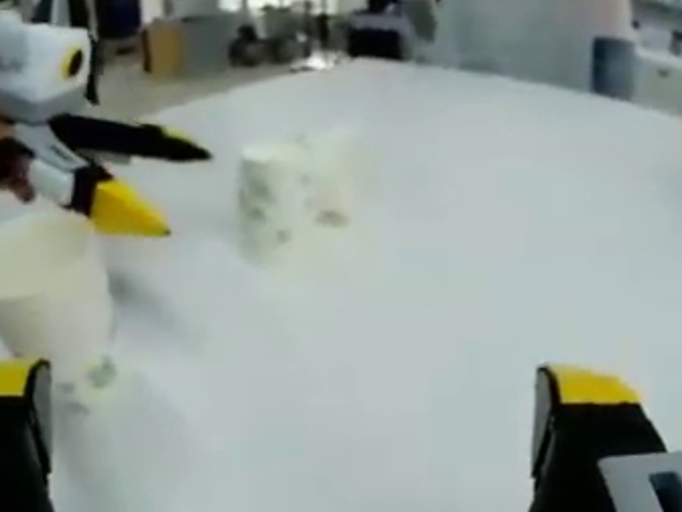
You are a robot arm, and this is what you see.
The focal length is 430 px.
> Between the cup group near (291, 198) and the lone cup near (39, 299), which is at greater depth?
It's the cup group.
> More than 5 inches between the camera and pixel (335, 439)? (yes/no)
yes
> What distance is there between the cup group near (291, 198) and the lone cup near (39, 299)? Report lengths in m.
I get 0.196 meters.
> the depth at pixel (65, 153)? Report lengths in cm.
The camera is 22.8 centimeters from pixel (65, 153).
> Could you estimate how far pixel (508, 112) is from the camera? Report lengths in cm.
Somewhere near 70.4 centimeters.
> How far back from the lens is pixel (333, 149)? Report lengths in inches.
Estimated at 14.7 inches.
